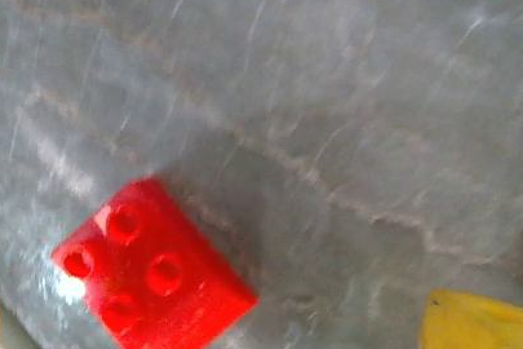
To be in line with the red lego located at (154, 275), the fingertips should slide 1.4 centimetres to the left.
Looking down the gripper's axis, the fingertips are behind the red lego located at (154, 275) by 2.9 centimetres.
